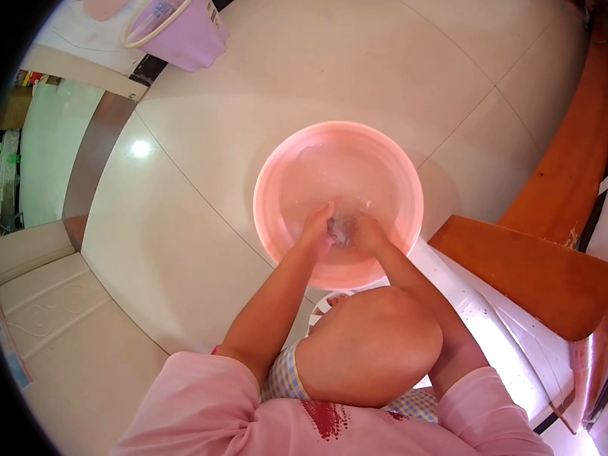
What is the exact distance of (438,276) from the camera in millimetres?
516

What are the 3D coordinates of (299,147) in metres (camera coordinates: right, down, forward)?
(-0.012, -0.163, 0.453)

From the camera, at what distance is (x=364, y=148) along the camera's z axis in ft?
1.41

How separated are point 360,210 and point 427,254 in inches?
8.50

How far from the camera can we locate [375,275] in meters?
0.46

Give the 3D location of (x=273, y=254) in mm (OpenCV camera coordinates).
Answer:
(-60, 53, 459)

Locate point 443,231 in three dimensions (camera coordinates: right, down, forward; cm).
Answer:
(32.4, 0.8, 47.6)

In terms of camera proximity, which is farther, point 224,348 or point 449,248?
point 449,248

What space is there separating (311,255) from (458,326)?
26.0 cm

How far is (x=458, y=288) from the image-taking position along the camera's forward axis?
52.3cm

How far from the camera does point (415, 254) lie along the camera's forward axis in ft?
1.69

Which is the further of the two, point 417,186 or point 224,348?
point 417,186

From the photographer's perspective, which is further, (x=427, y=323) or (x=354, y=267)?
(x=354, y=267)

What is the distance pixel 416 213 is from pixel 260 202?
301 millimetres

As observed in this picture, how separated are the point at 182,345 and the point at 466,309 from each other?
91.6cm

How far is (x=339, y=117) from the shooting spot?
51.5cm

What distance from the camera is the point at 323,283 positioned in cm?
45.3

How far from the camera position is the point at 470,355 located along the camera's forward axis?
0.20m

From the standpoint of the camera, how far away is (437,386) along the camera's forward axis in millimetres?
209

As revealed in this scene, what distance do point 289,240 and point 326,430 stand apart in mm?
396

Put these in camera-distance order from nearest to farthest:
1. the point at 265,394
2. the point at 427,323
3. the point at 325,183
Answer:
the point at 427,323 → the point at 265,394 → the point at 325,183

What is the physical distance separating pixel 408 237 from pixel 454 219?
156 mm

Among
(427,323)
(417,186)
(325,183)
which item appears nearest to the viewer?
(427,323)
